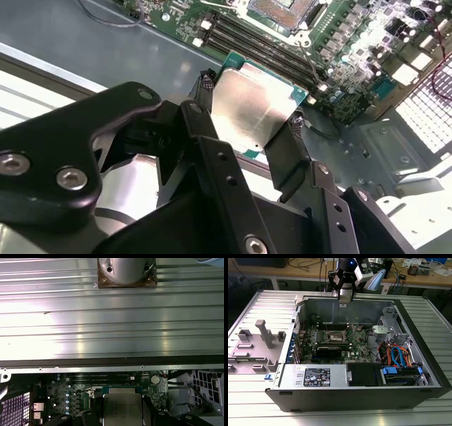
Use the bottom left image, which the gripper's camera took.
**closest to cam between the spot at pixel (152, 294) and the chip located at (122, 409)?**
Going with the chip located at (122, 409).

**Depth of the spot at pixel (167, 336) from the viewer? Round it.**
Around 37 cm.

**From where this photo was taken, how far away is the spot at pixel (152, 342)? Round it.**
Looks like 37 cm.

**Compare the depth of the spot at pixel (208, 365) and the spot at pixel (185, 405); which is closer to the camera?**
That's the spot at pixel (208, 365).

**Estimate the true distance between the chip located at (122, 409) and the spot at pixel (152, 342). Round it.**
Looks like 25 cm.

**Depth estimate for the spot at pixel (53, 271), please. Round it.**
40 cm from the camera.

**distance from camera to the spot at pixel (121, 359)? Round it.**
Depth: 19 cm.

